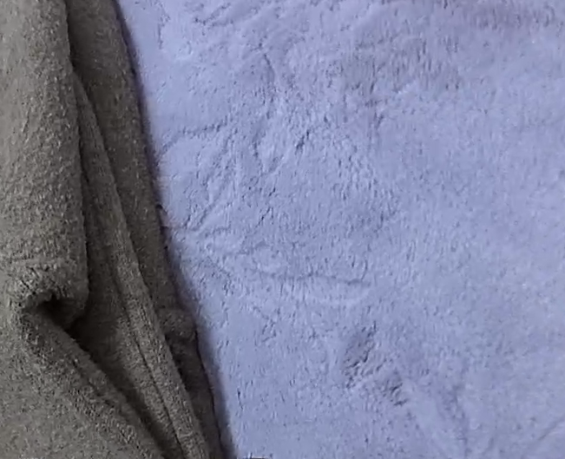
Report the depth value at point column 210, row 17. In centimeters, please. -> Somewhere near 17.0 centimeters.
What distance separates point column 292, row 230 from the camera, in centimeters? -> Approximately 14.7 centimeters.
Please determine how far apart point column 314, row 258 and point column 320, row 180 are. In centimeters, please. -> Somewhere around 2.1 centimeters.
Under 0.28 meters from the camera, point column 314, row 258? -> yep
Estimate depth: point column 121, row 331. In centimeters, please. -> The camera is 14.2 centimeters from point column 121, row 331.
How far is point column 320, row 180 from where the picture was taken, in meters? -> About 0.145 meters from the camera.
